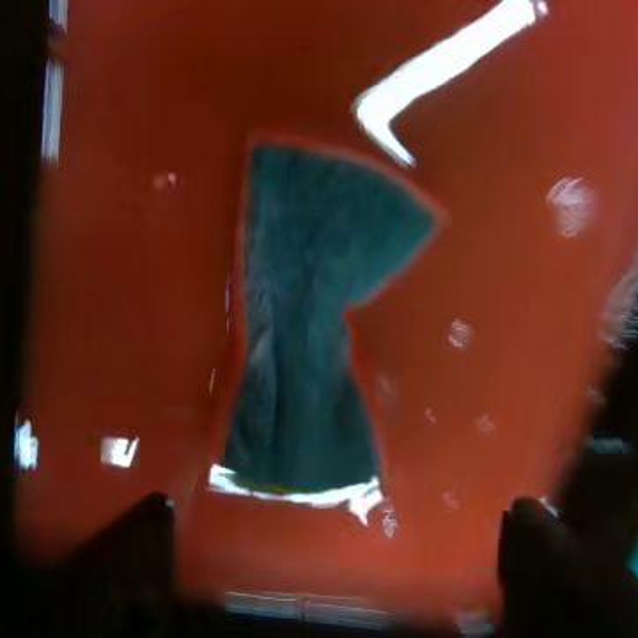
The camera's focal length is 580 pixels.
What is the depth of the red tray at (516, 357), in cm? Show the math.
True span ≈ 16.2 cm
Opposite edges: (41, 249), (606, 312)
Apparent span = √((606 − 41)² + (312 − 249)²) = 569 px
Depth = focal length × true span ÷ apparent span = 580 × 16.2 ÷ 569 = 16.5 cm
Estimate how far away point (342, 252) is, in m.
0.142
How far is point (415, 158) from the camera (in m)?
0.154
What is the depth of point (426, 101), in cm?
15.0
